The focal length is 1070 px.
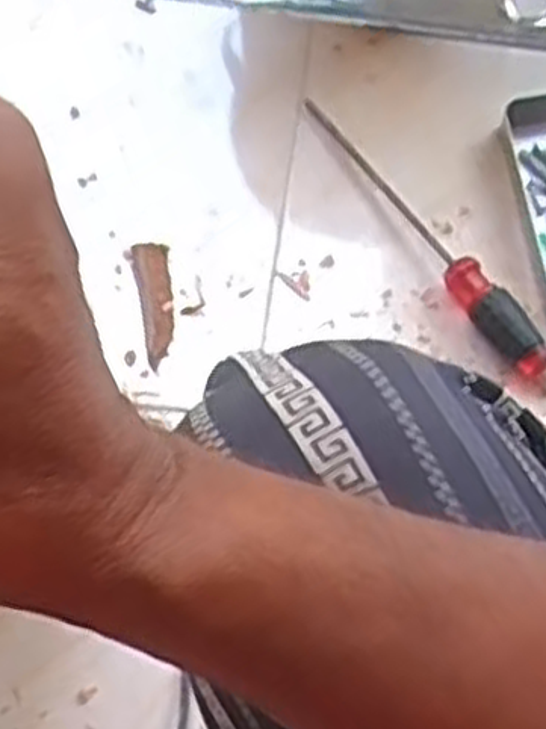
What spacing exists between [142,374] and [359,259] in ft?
0.642

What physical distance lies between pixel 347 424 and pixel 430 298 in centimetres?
54.7

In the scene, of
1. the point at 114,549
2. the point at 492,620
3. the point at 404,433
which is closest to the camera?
the point at 114,549

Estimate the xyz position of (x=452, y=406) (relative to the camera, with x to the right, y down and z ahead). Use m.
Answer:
(0.059, 0.014, 0.355)

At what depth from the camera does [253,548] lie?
8.75 inches

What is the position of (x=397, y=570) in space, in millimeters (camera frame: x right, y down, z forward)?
(27, 46, 233)

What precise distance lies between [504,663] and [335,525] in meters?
0.051

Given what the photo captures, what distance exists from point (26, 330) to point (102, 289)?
27.26 inches

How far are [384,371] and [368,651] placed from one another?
135 mm

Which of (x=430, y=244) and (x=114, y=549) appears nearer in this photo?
(x=114, y=549)

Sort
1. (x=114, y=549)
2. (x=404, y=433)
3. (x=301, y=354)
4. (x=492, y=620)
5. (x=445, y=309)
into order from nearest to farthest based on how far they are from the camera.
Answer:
(x=114, y=549), (x=492, y=620), (x=404, y=433), (x=301, y=354), (x=445, y=309)

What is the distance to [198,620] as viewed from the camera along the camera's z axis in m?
0.221

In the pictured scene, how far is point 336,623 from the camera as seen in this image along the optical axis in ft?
0.739

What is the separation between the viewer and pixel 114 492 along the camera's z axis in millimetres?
211

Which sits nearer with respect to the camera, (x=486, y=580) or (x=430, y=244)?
(x=486, y=580)

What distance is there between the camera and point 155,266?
0.874 meters

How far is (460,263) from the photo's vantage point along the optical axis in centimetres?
85.2

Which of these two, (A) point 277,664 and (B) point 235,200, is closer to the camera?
(A) point 277,664

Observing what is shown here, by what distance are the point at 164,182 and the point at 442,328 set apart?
10.17 inches

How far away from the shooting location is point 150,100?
0.917 metres

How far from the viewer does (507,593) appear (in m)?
0.246

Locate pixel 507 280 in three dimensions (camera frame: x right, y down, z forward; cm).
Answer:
(18.7, -6.6, 86.8)

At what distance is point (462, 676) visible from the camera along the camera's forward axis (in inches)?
9.26
